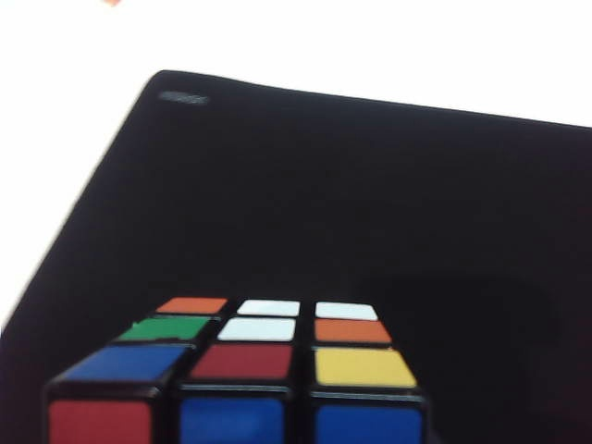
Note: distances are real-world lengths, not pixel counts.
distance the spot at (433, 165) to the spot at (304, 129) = 7.7 centimetres
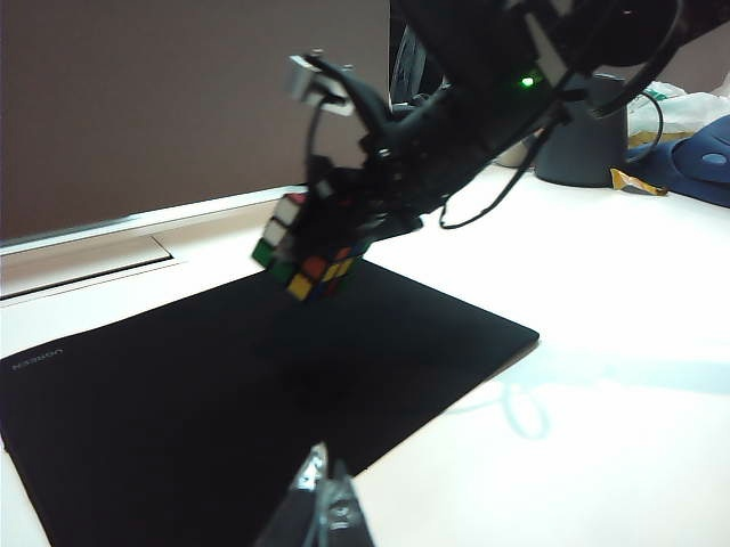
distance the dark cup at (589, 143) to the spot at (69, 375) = 77.6 centimetres
